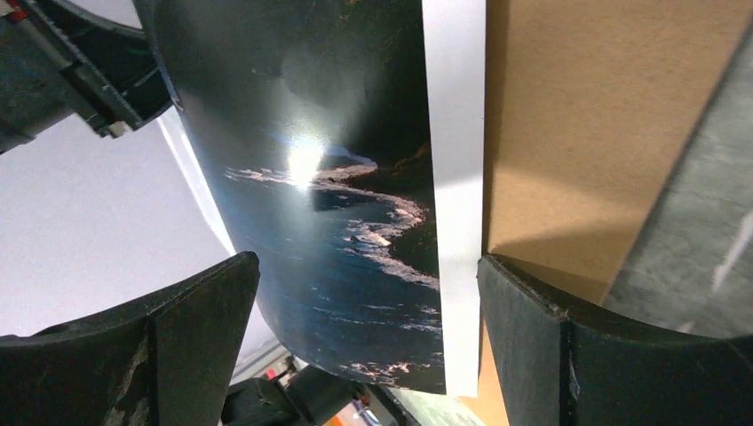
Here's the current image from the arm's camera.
Based on this wrist cam shot, is the brown backing board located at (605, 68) left of where the TCP is now? Answer: nope
If I'm looking through this camera, how far away is the brown backing board? Use mm. Number only. Answer: 87
